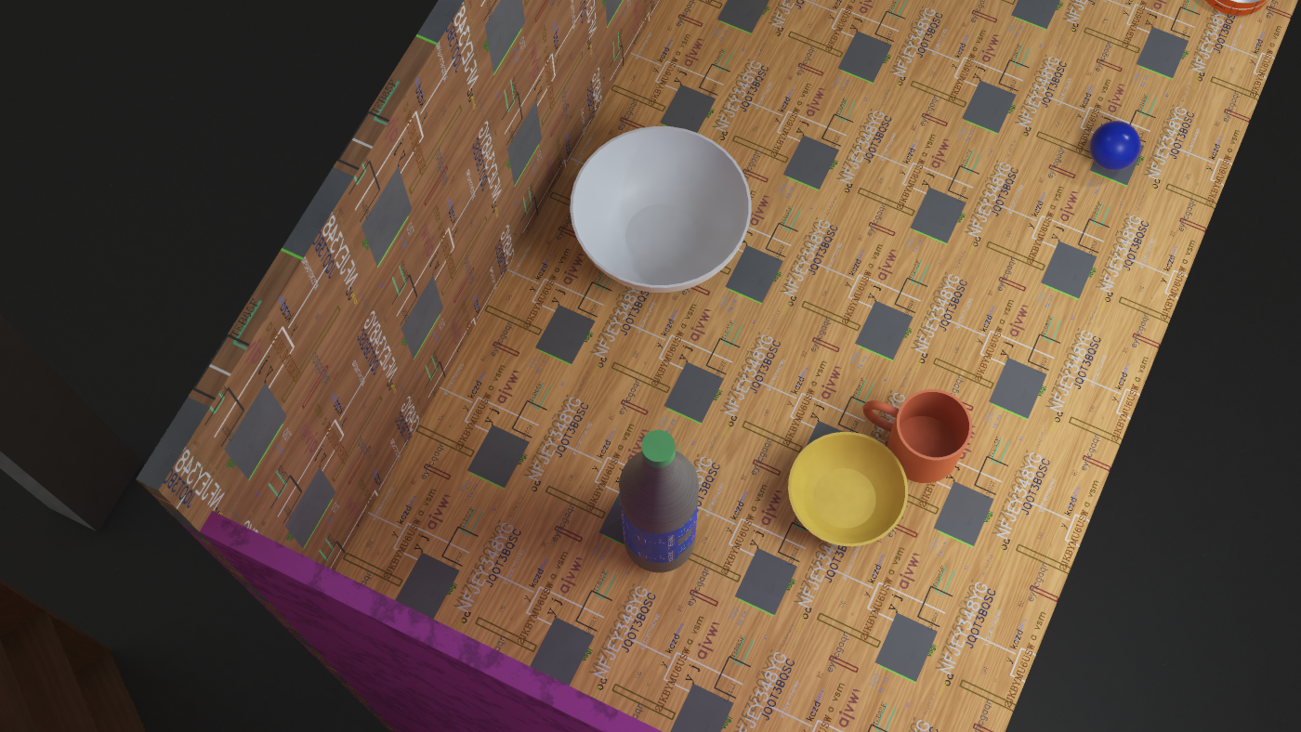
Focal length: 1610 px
Let me check the distance from the mug @ (x=925, y=433) to the bowl @ (x=847, y=489). Tell me briefly.

Just about 0.11 meters.

Of the bottle @ (x=659, y=504) and pixel (x=633, y=445), which is a longer way from the camera? Tell me briefly.

That's pixel (x=633, y=445).

Looking at this photo, what's the depth of the bowl @ (x=847, y=489)? Tell me briefly.

About 1.71 meters from the camera.

What's the spatial distance between pixel (x=860, y=510) and the bottle @ (x=659, y=504)? Tell me briefly.

The distance is about 0.30 meters.

